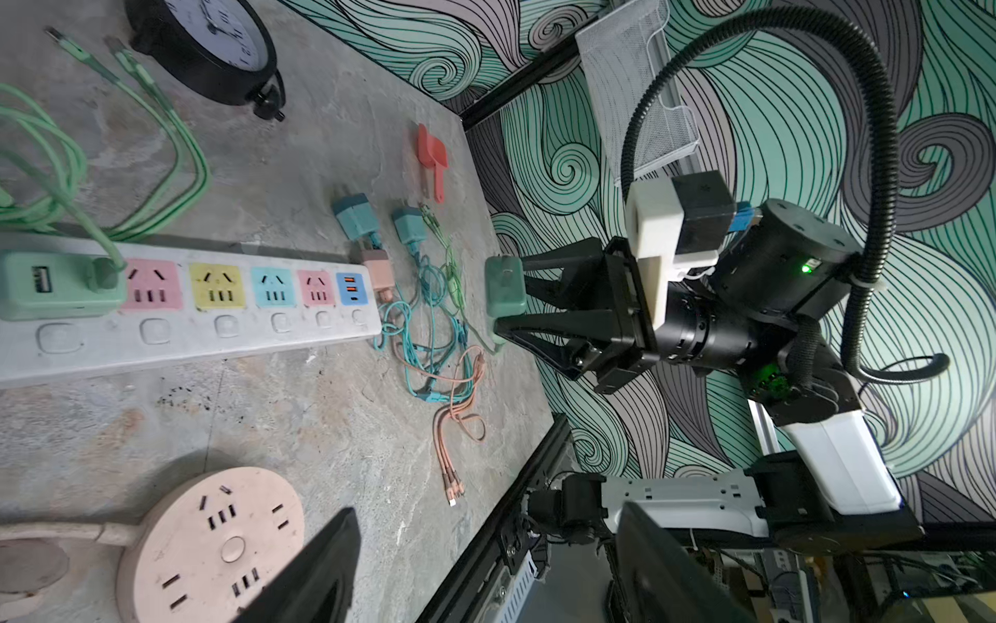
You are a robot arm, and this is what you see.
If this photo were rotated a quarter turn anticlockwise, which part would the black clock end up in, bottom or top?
Bottom
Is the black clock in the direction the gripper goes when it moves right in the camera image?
No
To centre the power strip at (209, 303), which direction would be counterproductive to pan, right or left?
Right
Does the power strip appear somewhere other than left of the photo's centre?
No
